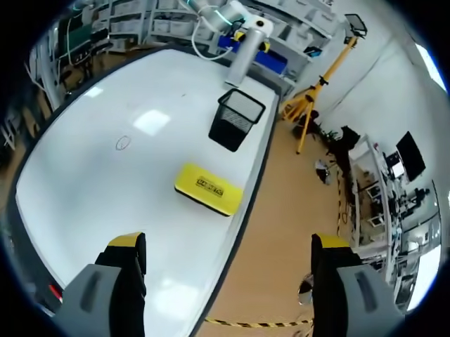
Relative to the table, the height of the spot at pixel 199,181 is 2.7 cm.
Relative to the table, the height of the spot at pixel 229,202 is 2.7 cm.
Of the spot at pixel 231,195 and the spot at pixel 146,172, the spot at pixel 146,172 is lower.
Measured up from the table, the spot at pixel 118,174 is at 0.0 cm.
